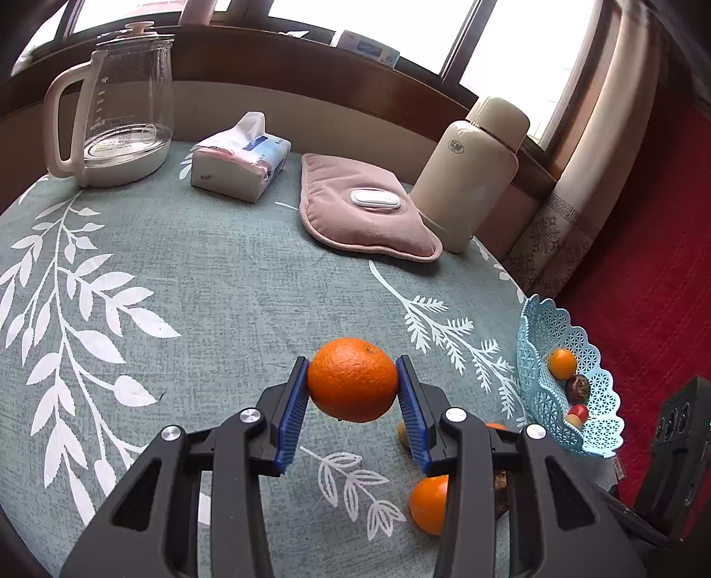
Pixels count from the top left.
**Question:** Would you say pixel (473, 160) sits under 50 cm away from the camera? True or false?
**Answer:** True.

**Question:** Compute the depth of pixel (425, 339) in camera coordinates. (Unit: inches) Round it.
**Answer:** Roughly 9 in from the viewpoint.

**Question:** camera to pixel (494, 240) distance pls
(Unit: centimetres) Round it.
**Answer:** About 87 cm.

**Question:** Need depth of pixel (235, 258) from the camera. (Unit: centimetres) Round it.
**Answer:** The camera is 21 cm from pixel (235, 258).

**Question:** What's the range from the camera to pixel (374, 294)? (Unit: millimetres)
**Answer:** About 248 mm.

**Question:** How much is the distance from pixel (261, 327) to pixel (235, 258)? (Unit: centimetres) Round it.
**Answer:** 7 cm

